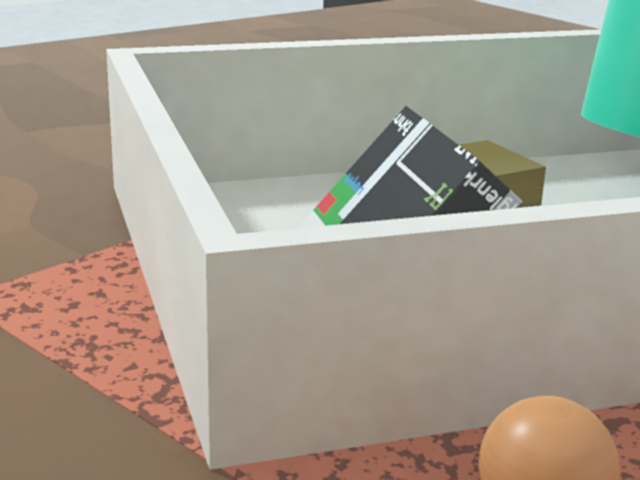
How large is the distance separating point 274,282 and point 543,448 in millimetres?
90

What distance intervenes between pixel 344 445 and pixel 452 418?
0.04m

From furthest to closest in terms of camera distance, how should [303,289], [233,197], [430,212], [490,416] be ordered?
[233,197]
[430,212]
[490,416]
[303,289]

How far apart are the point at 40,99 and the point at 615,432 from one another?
488 mm

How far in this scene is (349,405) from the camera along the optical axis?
0.33 meters

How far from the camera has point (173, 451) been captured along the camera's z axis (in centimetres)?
33.5

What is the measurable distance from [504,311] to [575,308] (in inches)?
1.04

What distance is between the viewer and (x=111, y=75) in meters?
0.51

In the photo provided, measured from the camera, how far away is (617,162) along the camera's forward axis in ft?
1.99

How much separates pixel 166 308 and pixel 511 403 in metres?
0.13

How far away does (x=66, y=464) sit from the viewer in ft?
1.07

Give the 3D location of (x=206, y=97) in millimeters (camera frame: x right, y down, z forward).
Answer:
(-59, -74, 537)

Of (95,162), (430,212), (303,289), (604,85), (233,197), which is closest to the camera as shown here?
(303,289)

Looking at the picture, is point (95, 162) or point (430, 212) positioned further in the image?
point (95, 162)

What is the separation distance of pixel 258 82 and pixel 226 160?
0.149 ft

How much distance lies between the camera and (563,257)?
33.4cm

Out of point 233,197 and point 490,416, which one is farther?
point 233,197

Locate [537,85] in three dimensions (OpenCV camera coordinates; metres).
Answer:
(0.125, -0.089, 0.592)

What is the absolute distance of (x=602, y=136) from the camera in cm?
61.8

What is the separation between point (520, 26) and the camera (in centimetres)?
97.8

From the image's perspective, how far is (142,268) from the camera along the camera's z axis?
1.501 ft

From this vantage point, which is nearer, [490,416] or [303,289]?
[303,289]

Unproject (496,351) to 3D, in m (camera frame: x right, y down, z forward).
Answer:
(0.058, 0.037, 0.341)
